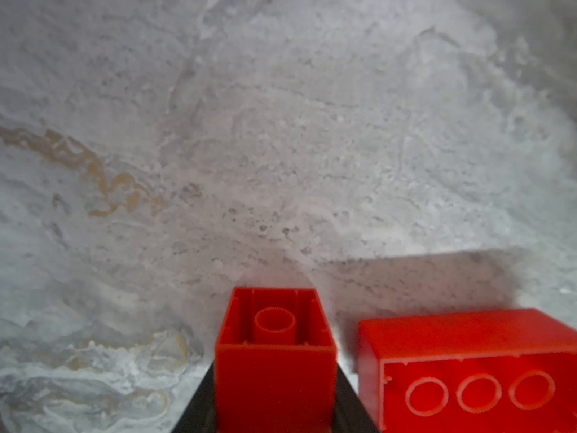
Estimate the camera's range to the point at column 42, row 394.
A. 0.094 m
B. 0.066 m
C. 0.047 m
A
Estimate the camera's range to the point at column 272, row 166.
A. 0.083 m
B. 0.037 m
C. 0.056 m
D. 0.025 m
A
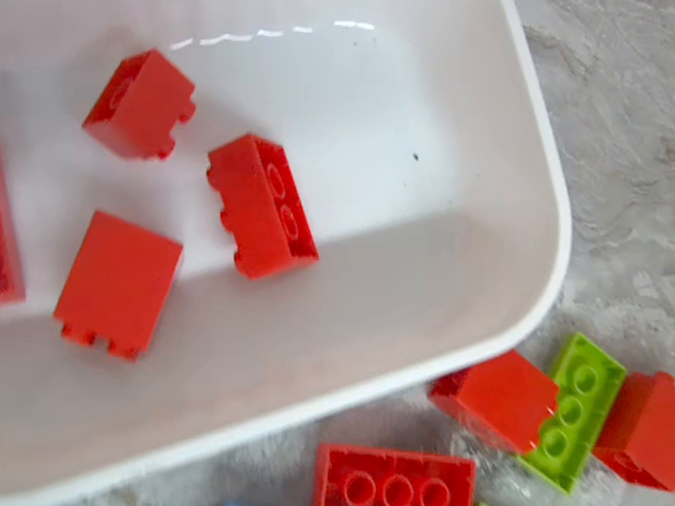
Estimate the camera's range to the point at column 259, row 271.
A. 0.523 m
B. 1.139 m
C. 2.481 m
D. 0.240 m
D
Estimate the camera's range to the point at column 209, row 143.
A. 0.520 m
B. 0.272 m
B
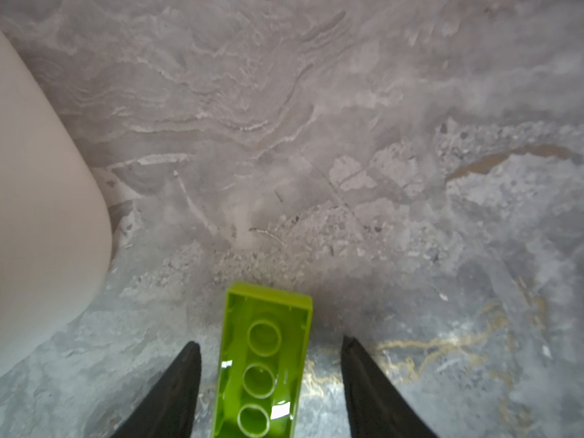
Estimate the camera's range to the point at column 307, row 283.
A. 0.100 m
B. 0.940 m
C. 0.446 m
D. 0.212 m
A
Estimate the camera's range to the point at column 300, row 241.
A. 0.054 m
B. 0.182 m
C. 0.099 m
C
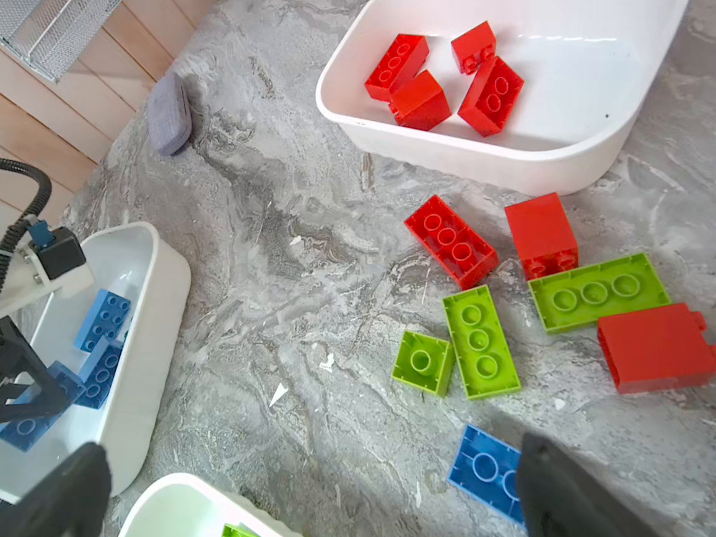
Estimate the camera's range to the point at column 372, row 4.
A. 0.385 m
B. 0.555 m
A
Estimate the camera's range to the point at column 459, row 511.
A. 0.502 m
B. 0.265 m
B
